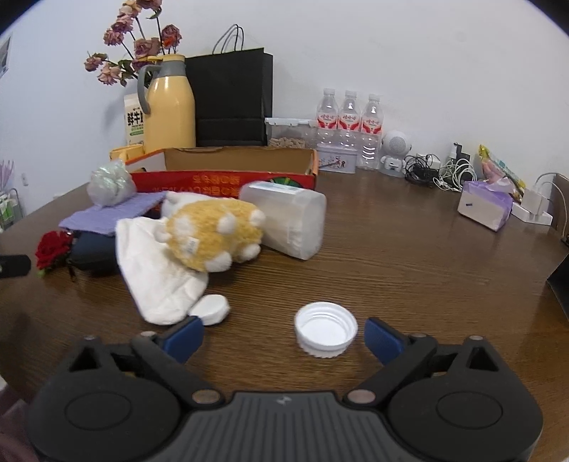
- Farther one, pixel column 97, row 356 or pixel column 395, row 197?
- That's pixel column 395, row 197.
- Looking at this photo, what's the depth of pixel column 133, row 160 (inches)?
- I'd say 15.9 in.
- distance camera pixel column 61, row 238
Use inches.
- 9.0 in or so.
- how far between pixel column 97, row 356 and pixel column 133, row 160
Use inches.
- Roughly 17.8 in in a straight line.
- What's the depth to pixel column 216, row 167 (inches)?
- About 20.4 in from the camera.
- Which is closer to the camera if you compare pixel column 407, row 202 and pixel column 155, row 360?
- Pixel column 155, row 360, I think.
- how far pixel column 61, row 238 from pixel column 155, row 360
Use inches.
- Close to 10.9 in.
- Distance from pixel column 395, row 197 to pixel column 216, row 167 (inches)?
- 14.7 in or so.
